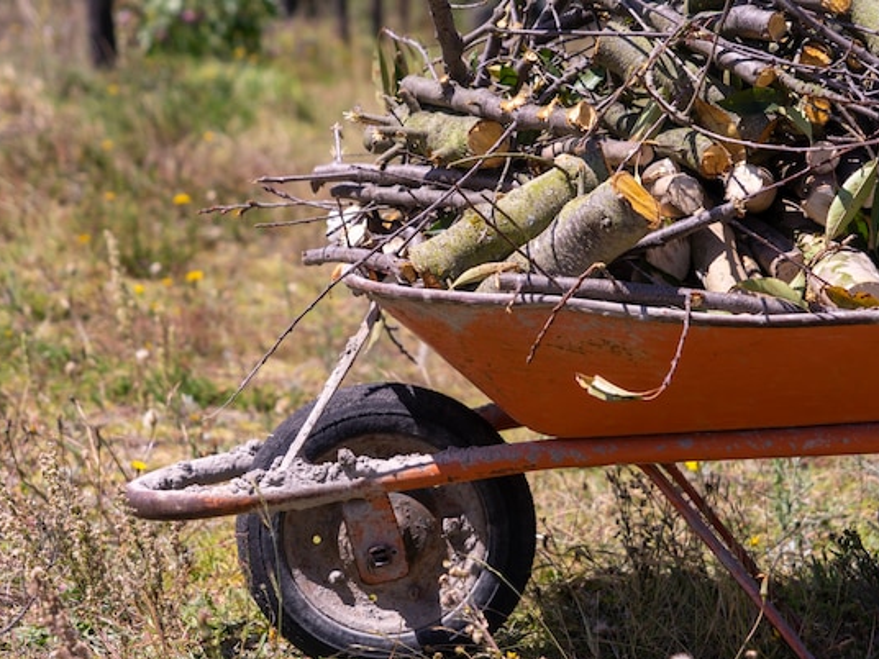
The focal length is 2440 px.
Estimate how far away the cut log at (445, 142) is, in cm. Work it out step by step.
Endpoints: (365, 130), (508, 150)
Physical size ≈ 30.4 cm
Size in the image = √((508 - 365)² + (150 - 130)²) = 144 px
Depth = focal length × physical size / size in the image = 2440 × 30.4 / 144 = 515.1 cm
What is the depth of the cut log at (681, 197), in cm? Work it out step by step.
Endpoints: (651, 193), (705, 193)
Physical size ≈ 9.9 cm
Size in the image = 705 - 651 = 54 px
Depth = focal length × physical size / size in the image = 2440 × 9.9 / 54 = 447.3 cm
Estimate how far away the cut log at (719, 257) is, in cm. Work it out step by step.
Endpoints: (705, 227), (728, 292)
Physical size ≈ 13.0 cm
Size in the image = √((728 - 705)² + (292 - 227)²) = 69 px
Depth = focal length × physical size / size in the image = 2440 × 13.0 / 69 = 459.7 cm
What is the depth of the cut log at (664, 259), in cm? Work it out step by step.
Endpoints: (644, 259), (690, 259)
Physical size ≈ 8.9 cm
Size in the image = 690 - 644 = 46 px
Depth = focal length × physical size / size in the image = 2440 × 8.9 / 46 = 472.1 cm
